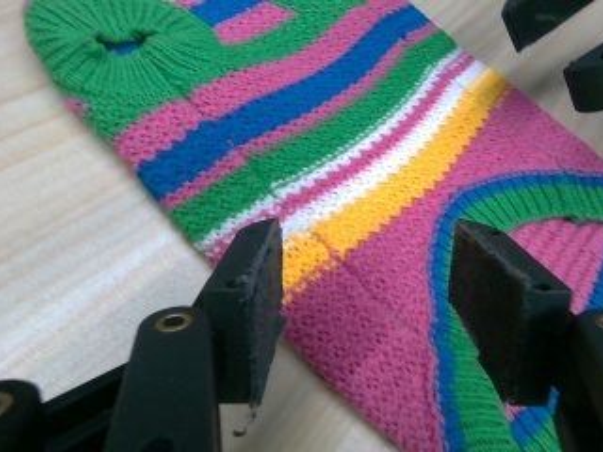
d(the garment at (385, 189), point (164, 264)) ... 8.2 cm
